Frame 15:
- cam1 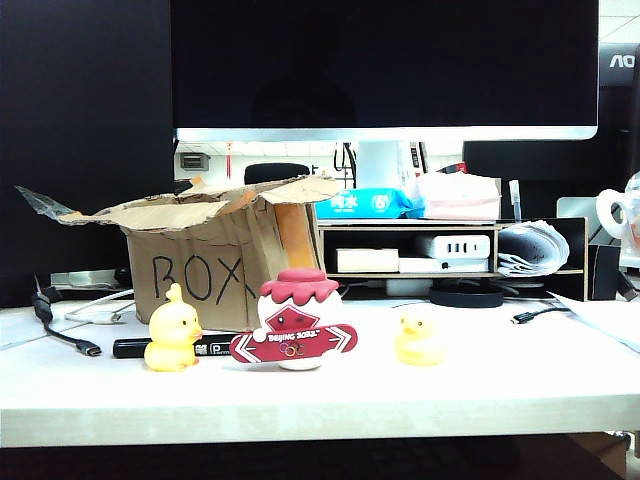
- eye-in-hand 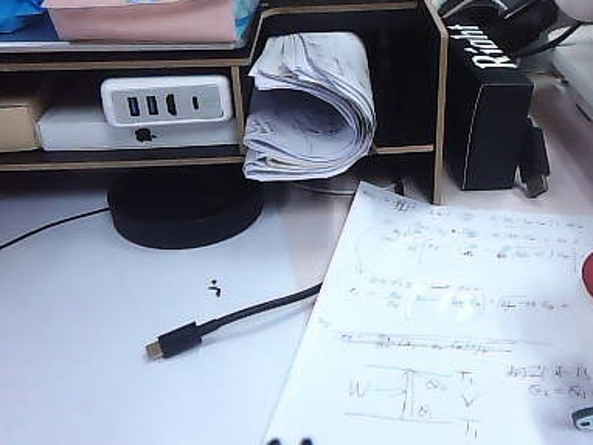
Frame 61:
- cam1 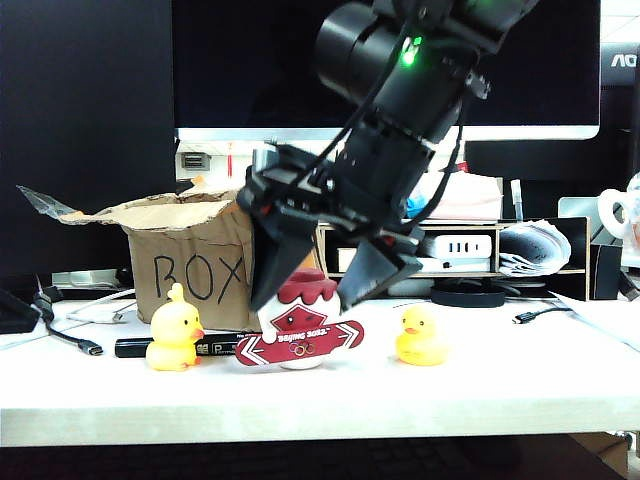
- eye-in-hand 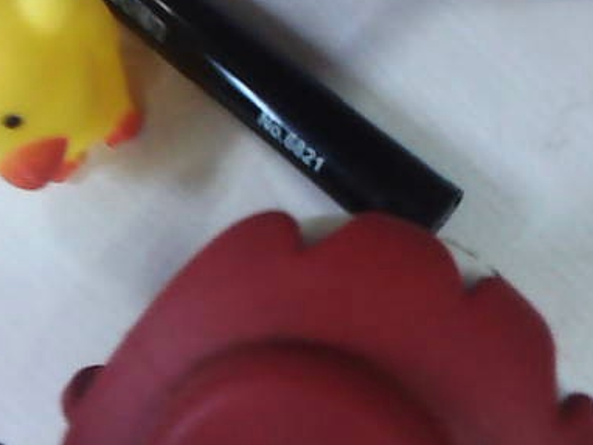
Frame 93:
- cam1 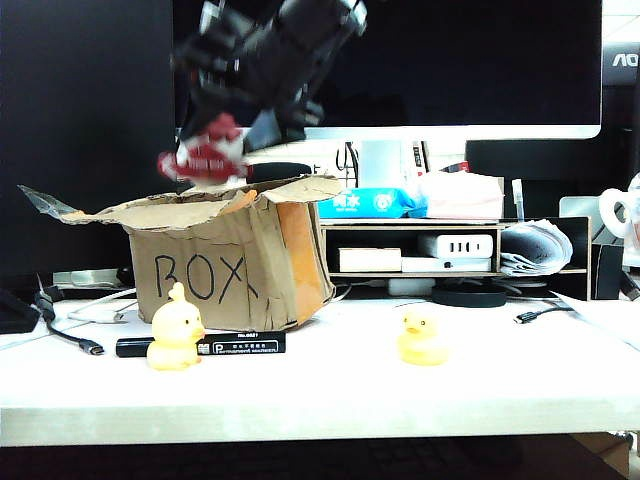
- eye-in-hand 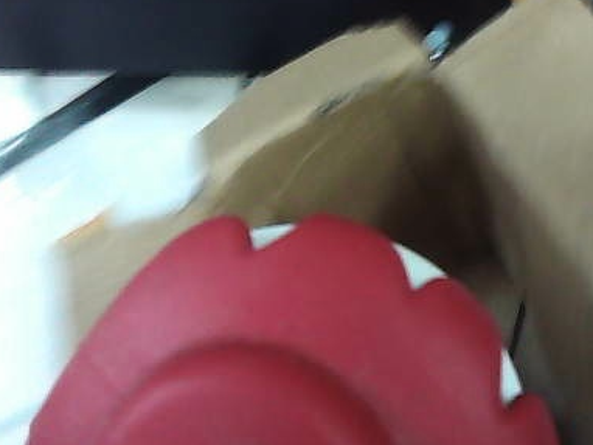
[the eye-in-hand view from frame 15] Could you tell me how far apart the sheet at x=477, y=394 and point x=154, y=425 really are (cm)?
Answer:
It's about 14.4 centimetres.
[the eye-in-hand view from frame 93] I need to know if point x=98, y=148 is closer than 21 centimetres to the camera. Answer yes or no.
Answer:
No.
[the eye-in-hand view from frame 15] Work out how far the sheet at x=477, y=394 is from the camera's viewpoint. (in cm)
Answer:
It's about 32.3 centimetres away.
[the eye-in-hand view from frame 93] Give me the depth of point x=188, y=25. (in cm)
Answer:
Point x=188, y=25 sits about 40.1 centimetres away.
